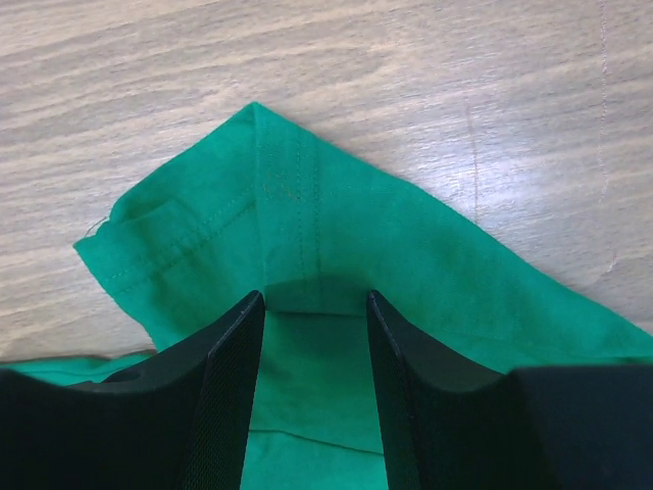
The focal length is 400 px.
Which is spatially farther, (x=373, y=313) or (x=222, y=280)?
(x=222, y=280)

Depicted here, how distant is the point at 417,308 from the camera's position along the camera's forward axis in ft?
0.499

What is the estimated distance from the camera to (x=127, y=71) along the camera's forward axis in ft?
0.507

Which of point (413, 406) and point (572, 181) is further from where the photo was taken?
point (572, 181)

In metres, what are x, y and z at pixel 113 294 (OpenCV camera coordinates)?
(-0.084, 0.018, 0.155)

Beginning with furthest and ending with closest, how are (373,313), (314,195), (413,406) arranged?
(314,195) → (373,313) → (413,406)

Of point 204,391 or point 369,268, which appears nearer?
point 204,391

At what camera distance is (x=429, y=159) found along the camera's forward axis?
14.8 centimetres

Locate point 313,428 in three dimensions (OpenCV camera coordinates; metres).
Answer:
(-0.006, 0.074, 0.163)

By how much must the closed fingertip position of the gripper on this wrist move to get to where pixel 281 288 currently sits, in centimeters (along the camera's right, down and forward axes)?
(-1.2, -0.4, 0.5)

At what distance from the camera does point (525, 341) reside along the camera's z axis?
0.489 ft

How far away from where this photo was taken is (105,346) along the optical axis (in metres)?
0.169

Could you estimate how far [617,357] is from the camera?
14.7 centimetres

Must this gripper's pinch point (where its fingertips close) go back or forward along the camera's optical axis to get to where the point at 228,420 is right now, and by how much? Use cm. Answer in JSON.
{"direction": "back", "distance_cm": 5.1}

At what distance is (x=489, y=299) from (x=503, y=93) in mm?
75

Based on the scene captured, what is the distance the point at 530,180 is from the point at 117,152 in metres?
0.159

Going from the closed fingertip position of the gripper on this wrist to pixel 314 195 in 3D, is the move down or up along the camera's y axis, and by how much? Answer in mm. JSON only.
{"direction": "up", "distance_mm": 39}

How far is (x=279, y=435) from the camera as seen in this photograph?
16.5 cm

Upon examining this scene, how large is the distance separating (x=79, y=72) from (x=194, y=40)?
0.160 ft

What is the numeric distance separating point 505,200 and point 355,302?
68 mm

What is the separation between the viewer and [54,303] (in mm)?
169

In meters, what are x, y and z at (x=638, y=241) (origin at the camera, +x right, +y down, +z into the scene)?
(0.113, -0.002, 0.145)

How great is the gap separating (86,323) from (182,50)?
118 millimetres

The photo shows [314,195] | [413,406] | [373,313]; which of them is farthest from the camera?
[314,195]

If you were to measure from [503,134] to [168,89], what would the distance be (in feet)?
0.418

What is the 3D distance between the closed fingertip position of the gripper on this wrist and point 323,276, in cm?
1.0

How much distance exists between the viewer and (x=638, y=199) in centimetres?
14.4
